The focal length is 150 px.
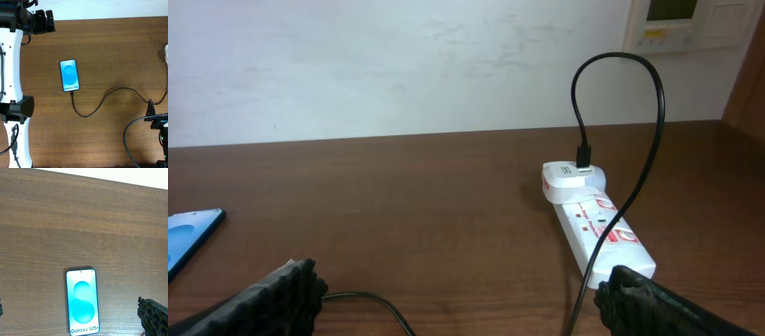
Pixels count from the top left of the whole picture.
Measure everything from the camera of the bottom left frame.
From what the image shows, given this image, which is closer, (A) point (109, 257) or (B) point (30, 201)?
(B) point (30, 201)

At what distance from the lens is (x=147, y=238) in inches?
17.30

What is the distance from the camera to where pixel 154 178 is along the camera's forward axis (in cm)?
41.9

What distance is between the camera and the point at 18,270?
1.133 ft

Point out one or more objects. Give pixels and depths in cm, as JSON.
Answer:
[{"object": "phone", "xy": [82, 302], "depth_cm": 36.6}]

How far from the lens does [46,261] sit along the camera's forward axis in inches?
14.31

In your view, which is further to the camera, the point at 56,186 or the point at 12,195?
the point at 56,186

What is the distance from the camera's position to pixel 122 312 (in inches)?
15.85

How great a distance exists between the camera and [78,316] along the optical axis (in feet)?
1.19

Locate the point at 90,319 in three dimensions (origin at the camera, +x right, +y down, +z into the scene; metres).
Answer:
(0.016, 0.164, 0.368)

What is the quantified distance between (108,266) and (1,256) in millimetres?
264

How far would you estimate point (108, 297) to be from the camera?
396mm

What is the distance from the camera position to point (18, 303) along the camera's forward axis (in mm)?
339

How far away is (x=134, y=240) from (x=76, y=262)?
17.3 centimetres

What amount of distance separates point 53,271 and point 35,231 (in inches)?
4.21

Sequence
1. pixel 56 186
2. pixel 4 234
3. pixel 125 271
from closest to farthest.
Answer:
pixel 4 234, pixel 56 186, pixel 125 271

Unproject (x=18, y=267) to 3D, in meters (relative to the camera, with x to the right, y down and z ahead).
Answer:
(-0.153, 0.037, 0.346)
